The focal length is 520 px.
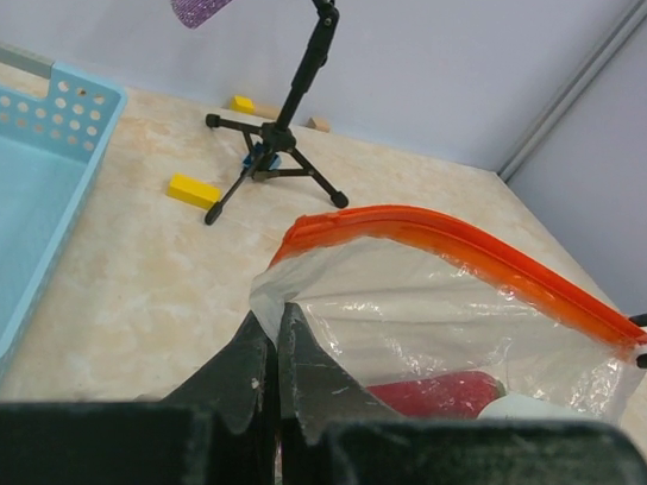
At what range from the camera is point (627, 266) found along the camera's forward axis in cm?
82.9

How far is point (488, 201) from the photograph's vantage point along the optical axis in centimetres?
85.4

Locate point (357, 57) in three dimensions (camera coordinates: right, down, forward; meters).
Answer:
(0.046, -0.261, 0.736)

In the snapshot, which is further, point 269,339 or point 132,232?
point 132,232

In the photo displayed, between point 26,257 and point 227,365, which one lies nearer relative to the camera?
point 227,365

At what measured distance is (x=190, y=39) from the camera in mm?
634

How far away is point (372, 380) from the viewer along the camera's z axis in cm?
15.3

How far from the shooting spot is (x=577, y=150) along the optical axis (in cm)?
91.0

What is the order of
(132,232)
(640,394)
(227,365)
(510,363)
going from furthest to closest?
(640,394)
(132,232)
(510,363)
(227,365)

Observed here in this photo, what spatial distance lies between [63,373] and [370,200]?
0.449m

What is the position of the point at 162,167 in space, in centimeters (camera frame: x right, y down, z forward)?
(-16.7, -7.8, 52.0)

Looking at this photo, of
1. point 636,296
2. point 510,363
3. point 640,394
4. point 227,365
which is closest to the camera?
point 227,365

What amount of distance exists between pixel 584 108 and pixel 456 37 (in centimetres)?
29.0

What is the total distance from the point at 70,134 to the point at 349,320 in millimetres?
390

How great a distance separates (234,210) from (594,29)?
676mm

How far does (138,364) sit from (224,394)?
291 millimetres

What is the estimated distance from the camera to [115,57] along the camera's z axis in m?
0.611

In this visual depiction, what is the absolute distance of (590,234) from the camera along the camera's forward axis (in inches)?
34.60

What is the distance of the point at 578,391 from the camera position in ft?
0.603

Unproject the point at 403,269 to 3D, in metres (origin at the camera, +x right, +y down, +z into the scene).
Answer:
(0.023, 0.008, 0.151)

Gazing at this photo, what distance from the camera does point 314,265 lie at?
14.4cm

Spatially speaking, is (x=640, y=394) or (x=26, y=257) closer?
(x=26, y=257)

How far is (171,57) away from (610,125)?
693 mm
